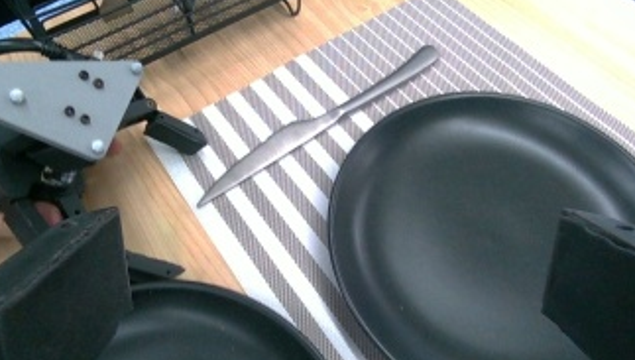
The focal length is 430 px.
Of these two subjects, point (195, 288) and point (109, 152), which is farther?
point (109, 152)

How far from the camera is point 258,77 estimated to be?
0.35 metres

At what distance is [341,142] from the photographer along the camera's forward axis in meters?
0.32

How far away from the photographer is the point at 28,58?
373 millimetres

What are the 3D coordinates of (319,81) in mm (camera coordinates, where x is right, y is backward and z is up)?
(1, -353, 80)

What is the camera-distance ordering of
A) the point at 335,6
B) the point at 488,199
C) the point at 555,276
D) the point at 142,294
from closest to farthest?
the point at 555,276, the point at 142,294, the point at 488,199, the point at 335,6

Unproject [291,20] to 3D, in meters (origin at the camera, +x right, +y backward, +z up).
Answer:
(-0.024, -0.389, 0.143)

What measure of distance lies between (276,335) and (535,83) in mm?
284

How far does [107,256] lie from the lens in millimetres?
75

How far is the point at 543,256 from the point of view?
0.27 meters

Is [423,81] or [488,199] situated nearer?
[488,199]

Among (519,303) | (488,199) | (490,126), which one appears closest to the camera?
(519,303)

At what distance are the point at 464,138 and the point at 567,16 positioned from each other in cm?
18.0

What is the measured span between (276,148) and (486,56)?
196 mm

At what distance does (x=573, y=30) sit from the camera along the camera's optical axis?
0.38 meters

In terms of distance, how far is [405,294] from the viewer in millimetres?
259

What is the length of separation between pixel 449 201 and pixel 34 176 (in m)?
0.25

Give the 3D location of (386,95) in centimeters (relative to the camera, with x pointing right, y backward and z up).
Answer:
(5.4, -34.6, 6.7)

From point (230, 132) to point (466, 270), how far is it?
0.19 meters

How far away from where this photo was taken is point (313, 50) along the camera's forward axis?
371mm

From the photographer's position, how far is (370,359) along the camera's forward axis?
249mm

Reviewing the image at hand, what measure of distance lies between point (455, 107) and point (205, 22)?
22.8 centimetres

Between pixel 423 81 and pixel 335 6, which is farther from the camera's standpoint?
pixel 335 6
